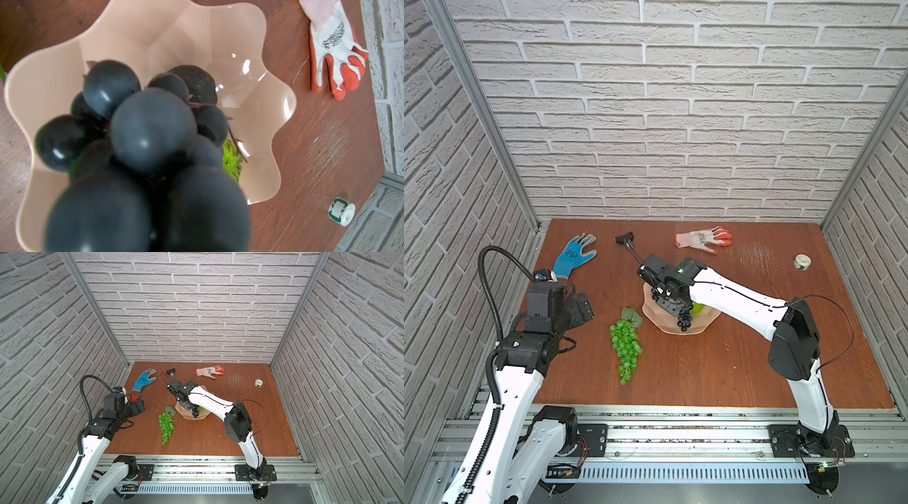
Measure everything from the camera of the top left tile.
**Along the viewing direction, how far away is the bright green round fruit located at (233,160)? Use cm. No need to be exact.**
18 cm

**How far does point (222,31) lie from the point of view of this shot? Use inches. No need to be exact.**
7 in

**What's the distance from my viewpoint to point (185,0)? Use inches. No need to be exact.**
5 in

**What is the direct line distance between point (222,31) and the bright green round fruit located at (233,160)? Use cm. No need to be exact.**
12 cm

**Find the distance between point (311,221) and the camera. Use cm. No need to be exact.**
44 cm

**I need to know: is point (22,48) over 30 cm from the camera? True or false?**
false

